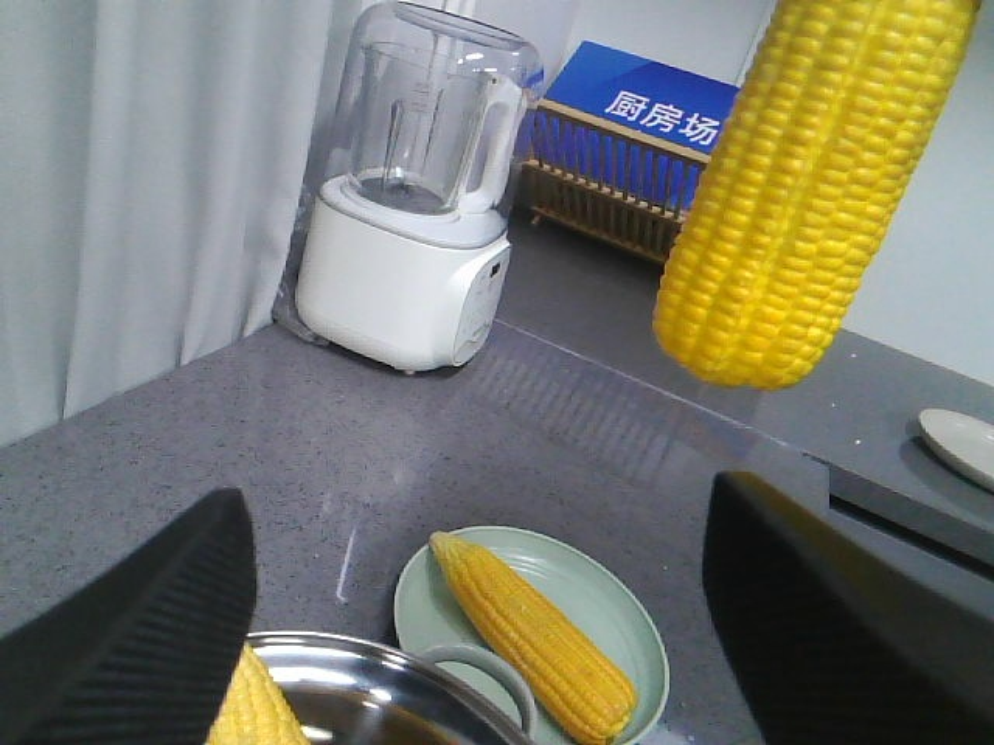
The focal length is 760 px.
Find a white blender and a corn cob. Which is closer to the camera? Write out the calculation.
White blender: at (409, 249), depth ≈ 77.7 cm
Corn cob: at (841, 100), depth ≈ 15.9 cm
Compare the depths: 15.9 < 77.7
Closer to the camera: corn cob
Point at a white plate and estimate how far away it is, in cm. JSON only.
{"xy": [960, 438], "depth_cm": 104.9}
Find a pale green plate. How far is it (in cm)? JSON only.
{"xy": [592, 596], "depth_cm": 60.2}
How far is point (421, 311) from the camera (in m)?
0.80
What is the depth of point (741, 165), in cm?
17.3
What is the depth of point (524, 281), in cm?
121.9
